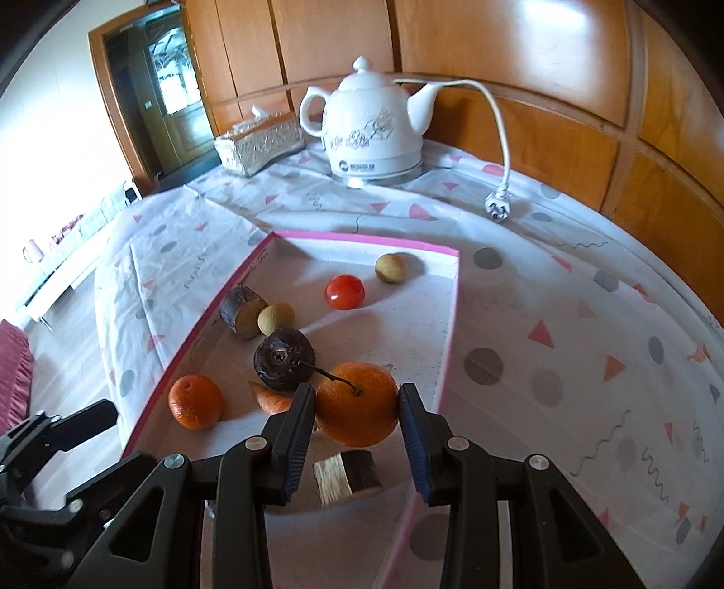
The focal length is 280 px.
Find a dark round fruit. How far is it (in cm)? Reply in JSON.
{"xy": [277, 356], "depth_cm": 17.5}
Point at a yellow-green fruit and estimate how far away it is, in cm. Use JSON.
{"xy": [277, 316], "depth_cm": 19.7}
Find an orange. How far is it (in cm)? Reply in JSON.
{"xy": [358, 422], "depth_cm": 10.9}
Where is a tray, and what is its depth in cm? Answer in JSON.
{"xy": [348, 544], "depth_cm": 11.6}
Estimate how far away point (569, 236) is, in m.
0.26
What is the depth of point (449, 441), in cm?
7.7
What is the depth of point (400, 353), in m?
0.19
